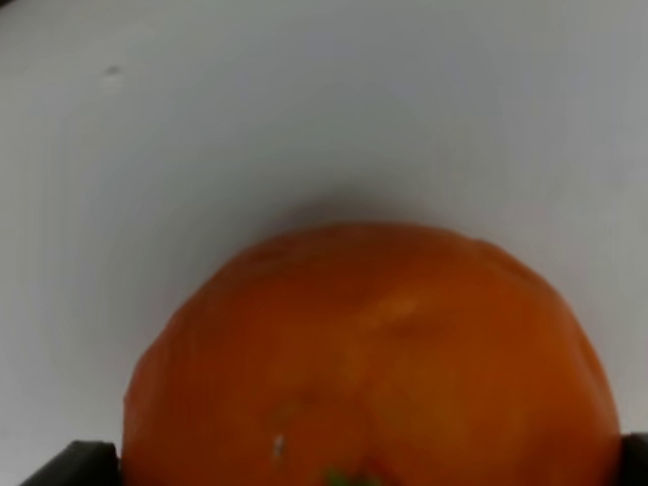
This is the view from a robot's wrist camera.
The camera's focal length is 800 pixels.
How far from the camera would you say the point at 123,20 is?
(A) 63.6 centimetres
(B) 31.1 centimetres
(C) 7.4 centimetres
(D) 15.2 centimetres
D
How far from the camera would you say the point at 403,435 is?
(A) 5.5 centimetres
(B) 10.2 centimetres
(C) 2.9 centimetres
B
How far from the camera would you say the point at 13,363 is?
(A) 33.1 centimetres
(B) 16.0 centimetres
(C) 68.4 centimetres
B
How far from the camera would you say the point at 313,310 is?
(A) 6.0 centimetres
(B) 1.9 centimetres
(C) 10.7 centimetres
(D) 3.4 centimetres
C
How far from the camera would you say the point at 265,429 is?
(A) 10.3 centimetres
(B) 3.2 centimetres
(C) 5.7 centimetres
A
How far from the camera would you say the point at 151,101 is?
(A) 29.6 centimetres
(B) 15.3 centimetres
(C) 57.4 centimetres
B
